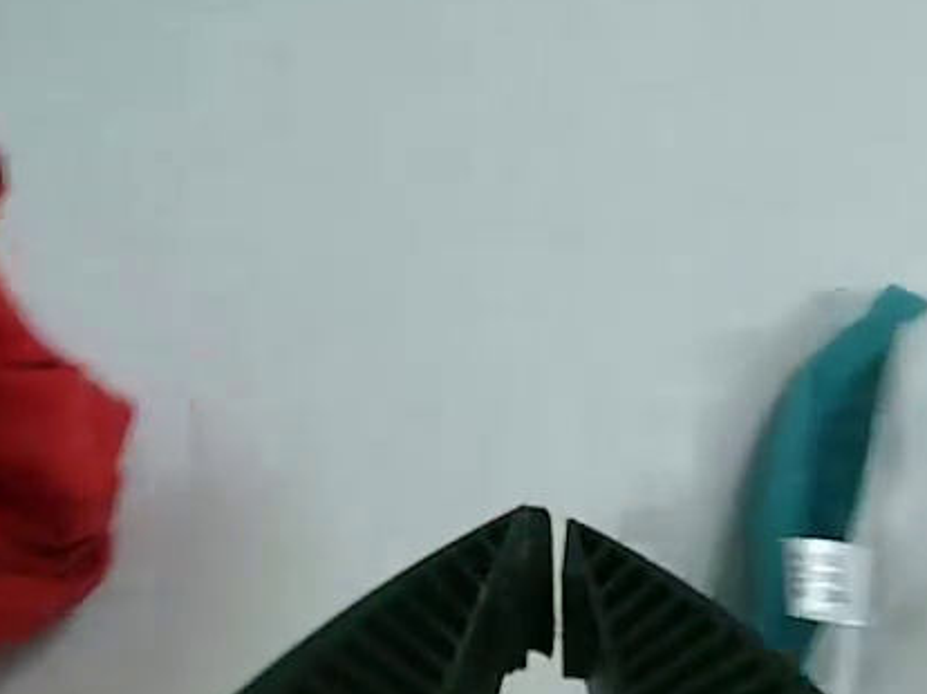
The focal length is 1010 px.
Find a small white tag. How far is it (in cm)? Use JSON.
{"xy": [825, 571], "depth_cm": 17.6}
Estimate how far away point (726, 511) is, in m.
0.226
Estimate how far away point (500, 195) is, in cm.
24.8
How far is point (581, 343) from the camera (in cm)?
23.6
